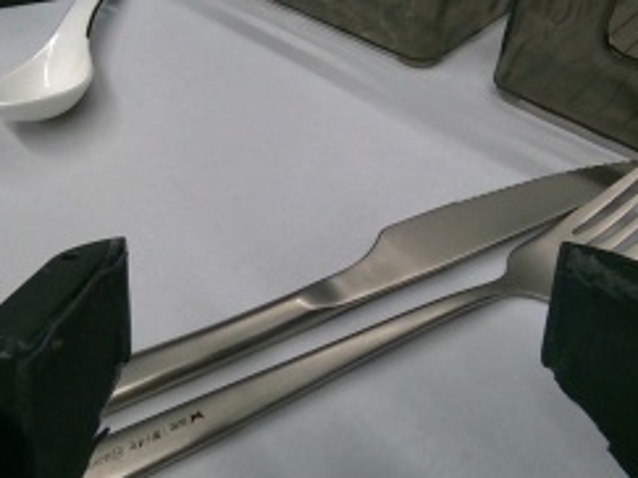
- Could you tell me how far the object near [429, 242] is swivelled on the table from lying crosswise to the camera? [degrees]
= 26
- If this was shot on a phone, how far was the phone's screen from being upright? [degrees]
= 49
